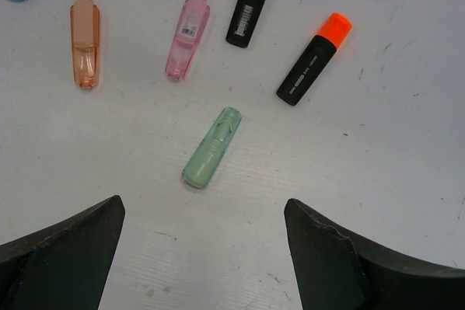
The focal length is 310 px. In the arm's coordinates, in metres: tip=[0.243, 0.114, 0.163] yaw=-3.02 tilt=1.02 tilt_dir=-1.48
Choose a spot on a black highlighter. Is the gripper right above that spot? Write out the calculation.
Black highlighter: pixel (247, 12)
Going straight down, the gripper lands at: (203, 209)
Gap right in the picture ~ 0.042 m
Gap up in the picture ~ 0.196 m
Picture right, in the arm's axes = (cos(yaw), sin(yaw)) = (cos(-3.02), sin(-3.02)) = (-0.993, -0.121)
Picture up, in the arm's axes = (-sin(yaw), cos(yaw)) = (0.121, -0.993)
Move = gap right * picture right + gap up * picture up = 0.042 * (-0.993, -0.121) + 0.196 * (0.121, -0.993) = (-0.018, -0.200) m
New position = tip + move = (0.243, 0.114) + (-0.018, -0.200) = (0.225, -0.086) m
Distance to move = sqrt((-0.018)**2 + (-0.200)**2) = 0.201 m
Lined up (within 0.02 m)? 0.201 >= 0.02, so no
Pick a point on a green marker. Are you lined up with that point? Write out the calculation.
Green marker: pixel (212, 147)
Going straight down, the gripper lands at: (203, 209)
Gap right in the picture ~ 0.008 m
Gap up in the picture ~ 0.058 m
Picture right, in the arm's axes = (cos(yaw), sin(yaw)) = (cos(-3.02), sin(-3.02)) = (-0.993, -0.121)
Picture up, in the arm's axes = (-sin(yaw), cos(yaw)) = (0.121, -0.993)
Move = gap right * picture right + gap up * picture up = 0.008 * (-0.993, -0.121) + 0.058 * (0.121, -0.993) = (-0.001, -0.059) m
New position = tip + move = (0.243, 0.114) + (-0.001, -0.059) = (0.242, 0.055) m
Distance to move = sqrt((-0.001)**2 + (-0.059)**2) = 0.059 m
Lined up (within 0.02 m)? 0.059 >= 0.02, so no
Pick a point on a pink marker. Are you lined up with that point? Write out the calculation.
Pink marker: pixel (187, 31)
Going straight down, the gripper lands at: (203, 209)
Gap right in the picture ~ -0.018 m
Gap up in the picture ~ 0.173 m
Picture right, in the arm's axes = (cos(yaw), sin(yaw)) = (cos(-3.02), sin(-3.02)) = (-0.993, -0.121)
Picture up, in the arm's axes = (-sin(yaw), cos(yaw)) = (0.121, -0.993)
Move = gap right * picture right + gap up * picture up = -0.018 * (-0.993, -0.121) + 0.173 * (0.121, -0.993) = (0.039, -0.170) m
New position = tip + move = (0.243, 0.114) + (0.039, -0.170) = (0.282, -0.056) m
Distance to move = sqrt(0.039**2 + (-0.170)**2) = 0.174 m
Lined up (within 0.02 m)? 0.174 >= 0.02, so no
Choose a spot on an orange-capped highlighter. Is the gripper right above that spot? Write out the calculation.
Orange-capped highlighter: pixel (313, 58)
Going straight down, the gripper lands at: (203, 209)
Gap right in the picture ~ 0.108 m
Gap up in the picture ~ 0.150 m
Picture right, in the arm's axes = (cos(yaw), sin(yaw)) = (cos(-3.02), sin(-3.02)) = (-0.993, -0.121)
Picture up, in the arm's axes = (-sin(yaw), cos(yaw)) = (0.121, -0.993)
Move = gap right * picture right + gap up * picture up = 0.108 * (-0.993, -0.121) + 0.150 * (0.121, -0.993) = (-0.089, -0.162) m
New position = tip + move = (0.243, 0.114) + (-0.089, -0.162) = (0.154, -0.048) m
Distance to move = sqrt((-0.089)**2 + (-0.162)**2) = 0.185 m
Lined up (within 0.02 m)? 0.185 >= 0.02, so no
